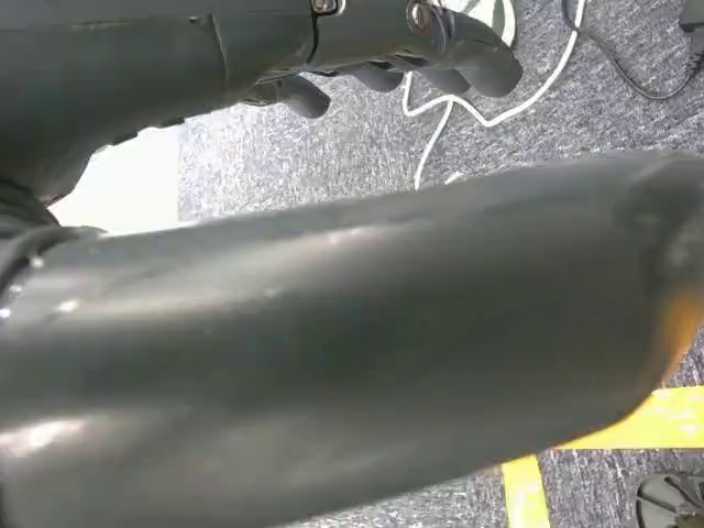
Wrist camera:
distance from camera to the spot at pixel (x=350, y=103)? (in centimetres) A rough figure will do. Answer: about 103 cm
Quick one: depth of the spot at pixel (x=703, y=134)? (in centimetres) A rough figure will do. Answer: about 50 cm
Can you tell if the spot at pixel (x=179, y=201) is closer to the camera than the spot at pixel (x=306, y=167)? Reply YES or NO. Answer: NO
